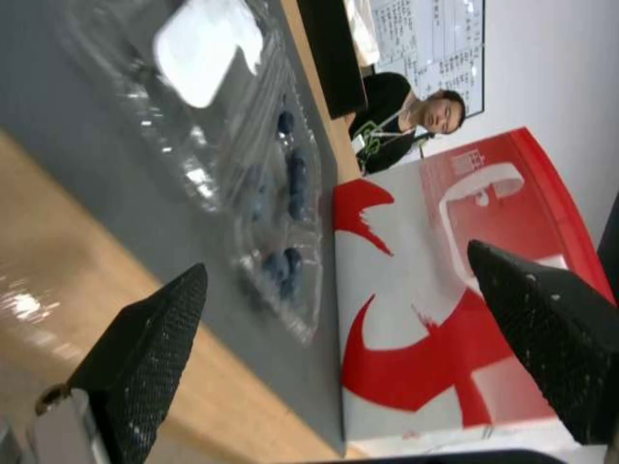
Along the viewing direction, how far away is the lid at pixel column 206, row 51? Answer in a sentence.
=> The lid at pixel column 206, row 51 has a depth from the camera of 185 mm.
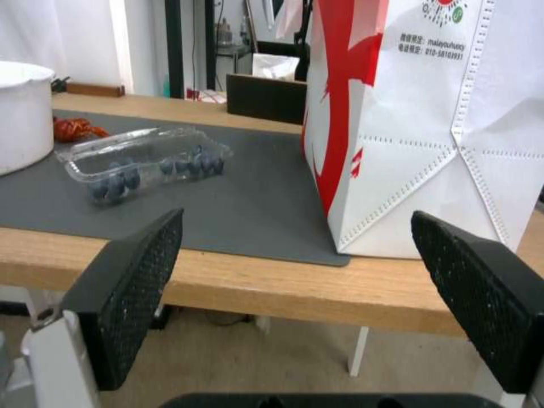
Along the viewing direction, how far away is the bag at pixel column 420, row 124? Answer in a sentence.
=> The bag at pixel column 420, row 124 has a depth from the camera of 237 mm.
